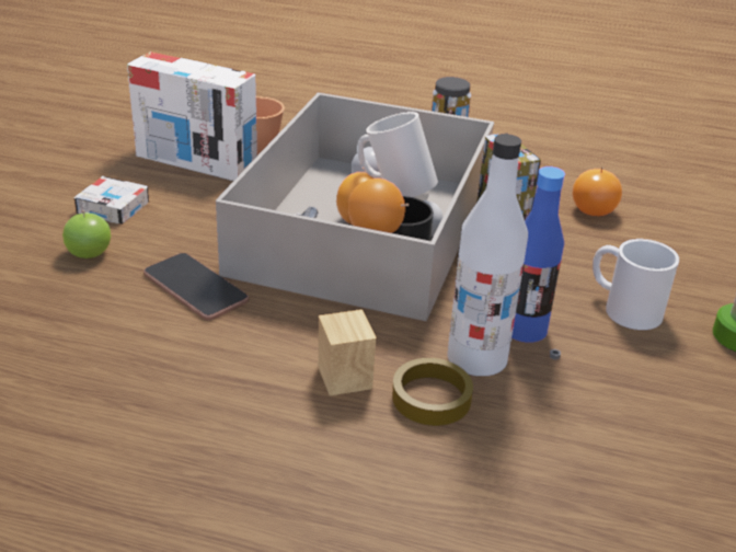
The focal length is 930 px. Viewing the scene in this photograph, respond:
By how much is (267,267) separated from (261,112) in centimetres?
47.6

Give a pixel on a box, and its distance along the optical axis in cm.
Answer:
[193, 114], 150.0 cm

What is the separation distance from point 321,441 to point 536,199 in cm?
38.5

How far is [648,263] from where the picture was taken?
1.264 meters

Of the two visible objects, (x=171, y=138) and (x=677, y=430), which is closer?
(x=677, y=430)

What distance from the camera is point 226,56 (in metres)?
2.005

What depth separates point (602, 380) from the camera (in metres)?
1.148

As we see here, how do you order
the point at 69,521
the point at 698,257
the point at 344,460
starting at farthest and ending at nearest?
the point at 698,257 > the point at 344,460 > the point at 69,521

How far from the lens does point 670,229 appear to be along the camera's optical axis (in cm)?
146.8

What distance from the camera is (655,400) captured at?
1121 millimetres

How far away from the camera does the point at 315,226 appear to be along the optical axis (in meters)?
1.207

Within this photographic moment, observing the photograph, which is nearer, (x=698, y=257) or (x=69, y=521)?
(x=69, y=521)

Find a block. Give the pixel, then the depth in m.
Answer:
(346, 352), 1.071 m

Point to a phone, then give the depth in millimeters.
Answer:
[196,286], 1262 millimeters

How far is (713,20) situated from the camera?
7.774ft

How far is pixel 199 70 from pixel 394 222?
491mm

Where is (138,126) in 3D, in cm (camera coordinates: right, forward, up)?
(-38.6, 155.9, 25.1)

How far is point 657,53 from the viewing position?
214.6 centimetres

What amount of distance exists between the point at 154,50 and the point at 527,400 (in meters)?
1.284

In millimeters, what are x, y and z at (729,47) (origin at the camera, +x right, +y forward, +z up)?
(857, 2200, 541)
